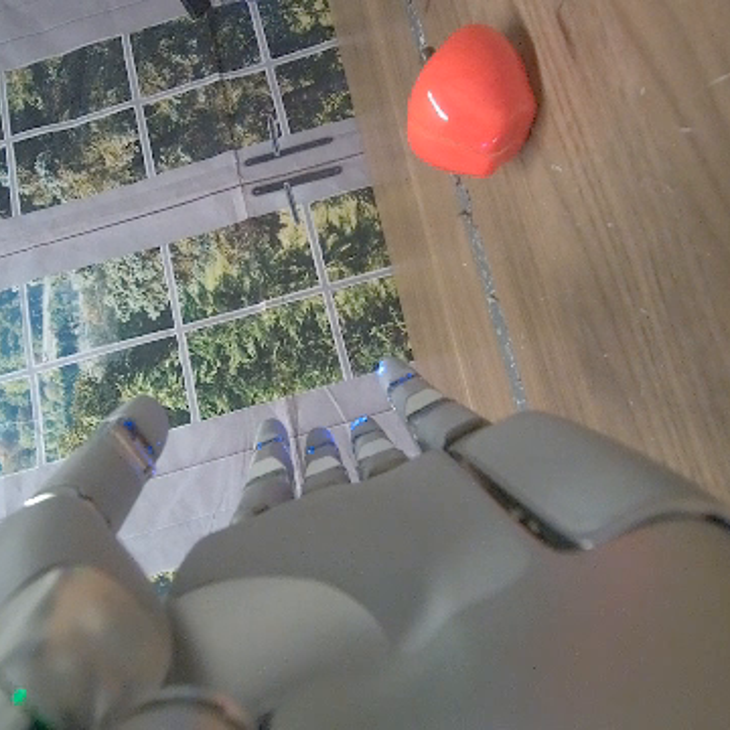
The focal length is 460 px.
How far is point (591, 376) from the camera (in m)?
0.21
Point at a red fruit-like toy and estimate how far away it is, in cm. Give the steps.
Position in the image: (471, 100)
Opposite edges: (417, 79), (532, 125)
Size in the image = √((532 - 417)² + (125 - 79)²) = 124 px
Real size ≈ 5.7 cm
Depth = focal length · real size / size in the image = 460 · 5.7 / 124 = 21.1 cm
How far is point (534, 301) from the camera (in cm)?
25.4
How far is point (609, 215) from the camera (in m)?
0.18
